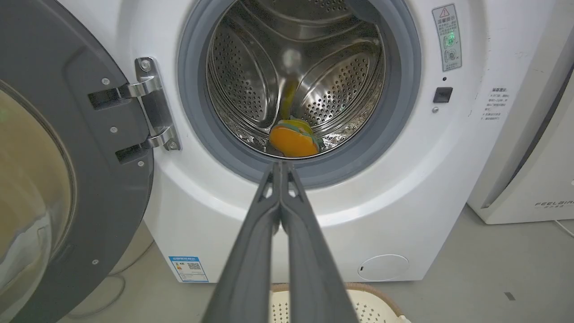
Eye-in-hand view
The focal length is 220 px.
Operator: Tell me the distance between the point at (518, 168) and the grey gasket at (314, 174). Measure in centimeters. Tell me briefly. (Use 'None' if it's out of view.)
Robot: They're about 63 cm apart.
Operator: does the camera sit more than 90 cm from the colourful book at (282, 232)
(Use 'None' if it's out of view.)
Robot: None
Operator: Please tell me the depth of the point at (475, 31) as seen from the camera. Measure in centimeters. Tell me briefly.
Robot: It's about 26 cm away.
